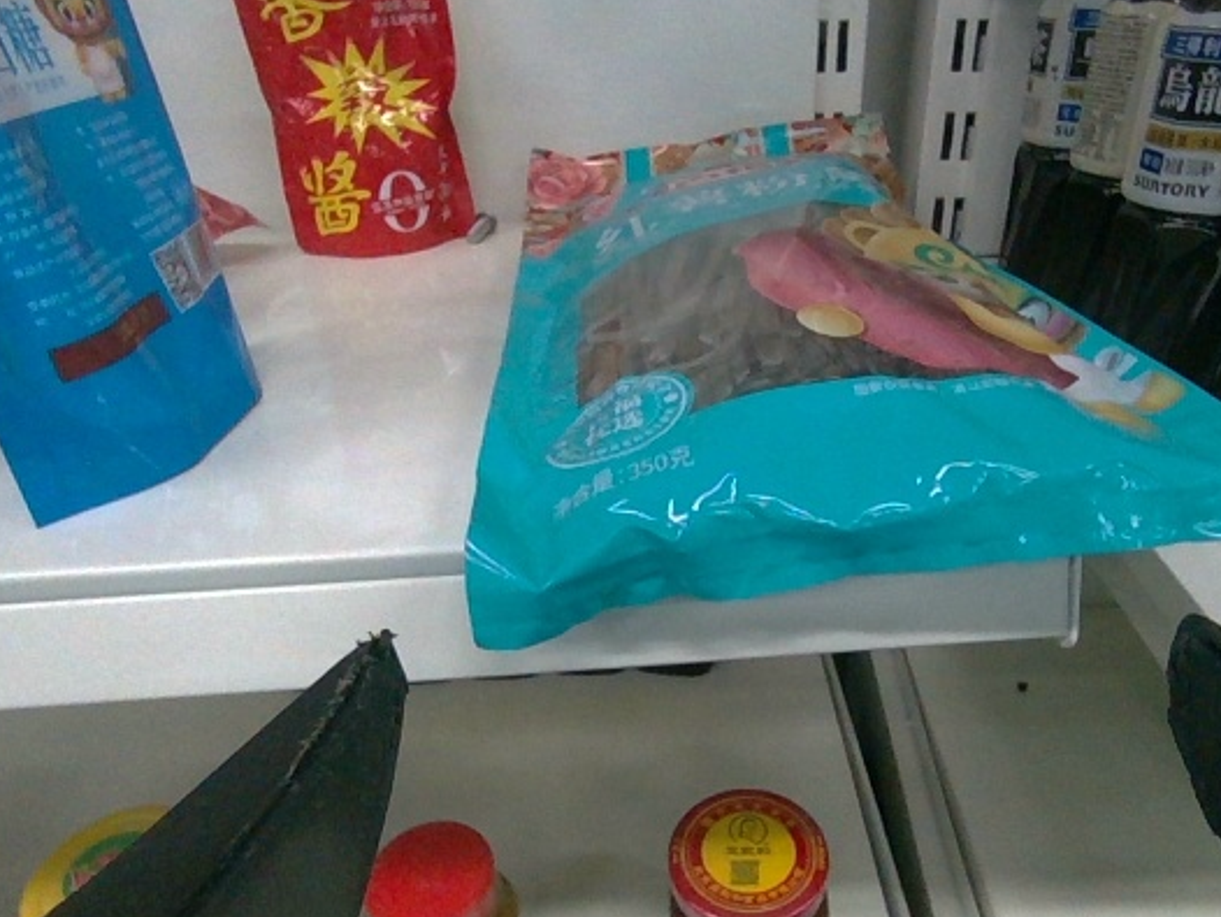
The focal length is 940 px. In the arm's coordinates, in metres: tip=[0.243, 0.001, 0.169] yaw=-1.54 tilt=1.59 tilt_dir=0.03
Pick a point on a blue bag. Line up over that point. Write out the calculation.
Blue bag: pixel (75, 214)
Where the gripper would land: below the picture
Gap right in the picture ≈ -0.178 m
Gap up in the picture ≈ 0.184 m
Picture right, in the arm's axes = (cos(yaw), sin(yaw)) = (cos(-1.54), sin(-1.54)) = (0.031, -1.000)
Picture up, in the arm's axes = (-sin(yaw), cos(yaw)) = (1.000, 0.031)
Move = gap right · picture right + gap up · picture up = -0.178 · (0.031, -1.000) + 0.184 · (1.000, 0.031) = (0.178, 0.184) m
Goal = tip + move = (0.243, 0.001) + (0.178, 0.184) = (0.421, 0.185) m
Distance to move = √(0.178² + 0.184²) = 0.256 m
Lined up to begin with (within 0.02 m)? 0.256 ≥ 0.02, so no
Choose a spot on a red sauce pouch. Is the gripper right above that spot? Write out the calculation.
Red sauce pouch: pixel (349, 87)
Where the gripper would land: below the picture
Gap right in the picture ≈ -0.173 m
Gap up in the picture ≈ 0.414 m
Picture right, in the arm's axes = (cos(yaw), sin(yaw)) = (cos(-1.54), sin(-1.54)) = (0.031, -1.000)
Picture up, in the arm's axes = (-sin(yaw), cos(yaw)) = (1.000, 0.031)
Move = gap right · picture right + gap up · picture up = -0.173 · (0.031, -1.000) + 0.414 · (1.000, 0.031) = (0.409, 0.186) m
Goal = tip + move = (0.243, 0.001) + (0.409, 0.186) = (0.652, 0.187) m
Distance to move = √(0.409² + 0.186²) = 0.449 m
Lined up (within 0.02 m)? 0.449 ≥ 0.02, so no
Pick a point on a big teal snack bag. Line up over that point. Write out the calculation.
Big teal snack bag: pixel (839, 400)
Where the gripper would land: below the picture
Gap right in the picture ≈ 0.029 m
Gap up in the picture ≈ 0.140 m
Picture right, in the arm's axes = (cos(yaw), sin(yaw)) = (cos(-1.54), sin(-1.54)) = (0.031, -1.000)
Picture up, in the arm's axes = (-sin(yaw), cos(yaw)) = (1.000, 0.031)
Move = gap right · picture right + gap up · picture up = 0.029 · (0.031, -1.000) + 0.140 · (1.000, 0.031) = (0.141, -0.025) m
Goal = tip + move = (0.243, 0.001) + (0.141, -0.025) = (0.384, -0.024) m
Distance to move = √(0.141² + (-0.025)²) = 0.143 m
Lined up to begin with (within 0.02 m)? 0.143 ≥ 0.02, so no
